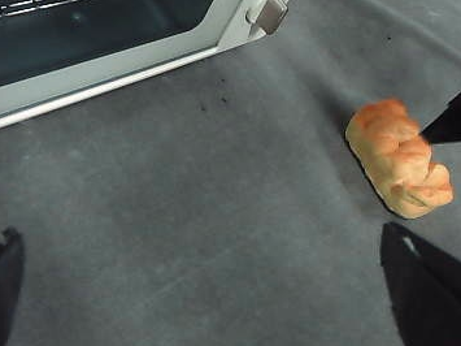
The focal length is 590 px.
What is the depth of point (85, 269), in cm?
37.9
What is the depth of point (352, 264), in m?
0.459
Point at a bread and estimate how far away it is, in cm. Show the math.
Position in the image: (400, 158)
Edges: (362, 106), (432, 211)
Size in pixels = √((432 − 362)² + (211 − 106)²) = 126 px
Real size ≈ 10.6 cm
Distance from the camera = focal length × real size ÷ size in pixels = 590 × 10.6 ÷ 126 = 49.6 cm
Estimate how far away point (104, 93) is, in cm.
46.8
